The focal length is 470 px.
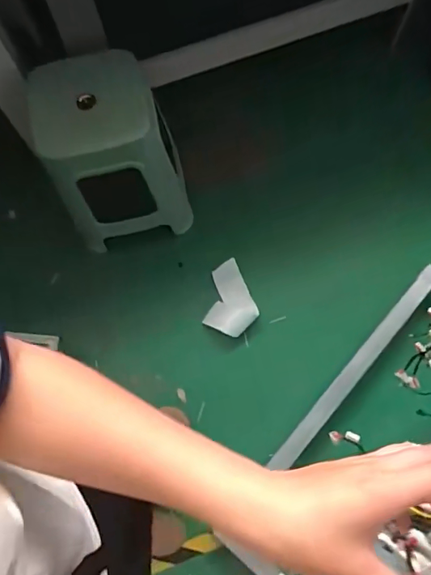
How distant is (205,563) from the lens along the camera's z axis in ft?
3.96

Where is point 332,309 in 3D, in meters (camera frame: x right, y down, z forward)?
(0.604, 0.115, 2.389)

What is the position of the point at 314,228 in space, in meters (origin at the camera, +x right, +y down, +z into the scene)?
(0.497, -0.290, 2.326)

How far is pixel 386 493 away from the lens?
276mm

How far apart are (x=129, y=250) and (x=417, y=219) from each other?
4.035 ft

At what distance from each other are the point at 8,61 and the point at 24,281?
2.438 ft

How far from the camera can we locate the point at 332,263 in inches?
92.04

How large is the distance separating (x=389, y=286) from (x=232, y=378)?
95.0 cm

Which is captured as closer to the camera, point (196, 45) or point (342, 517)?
point (342, 517)

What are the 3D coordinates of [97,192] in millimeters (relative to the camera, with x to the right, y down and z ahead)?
(-305, -246, 1240)

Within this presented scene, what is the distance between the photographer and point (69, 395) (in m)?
0.35

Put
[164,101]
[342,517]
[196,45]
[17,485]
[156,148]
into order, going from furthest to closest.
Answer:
1. [164,101]
2. [196,45]
3. [156,148]
4. [17,485]
5. [342,517]

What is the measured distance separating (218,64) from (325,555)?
1418mm

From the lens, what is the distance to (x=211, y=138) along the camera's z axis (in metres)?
1.79

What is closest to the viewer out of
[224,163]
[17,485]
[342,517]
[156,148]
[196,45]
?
[342,517]

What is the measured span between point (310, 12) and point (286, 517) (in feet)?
4.71

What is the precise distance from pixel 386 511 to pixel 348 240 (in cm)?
208.8

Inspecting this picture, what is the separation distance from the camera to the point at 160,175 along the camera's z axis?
1179 mm

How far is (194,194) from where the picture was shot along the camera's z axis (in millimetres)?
2054

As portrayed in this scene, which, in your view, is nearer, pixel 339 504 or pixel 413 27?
pixel 339 504

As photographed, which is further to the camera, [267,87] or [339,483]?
[267,87]

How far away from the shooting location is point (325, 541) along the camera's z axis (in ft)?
0.90

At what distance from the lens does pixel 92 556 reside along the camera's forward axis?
42.0 centimetres
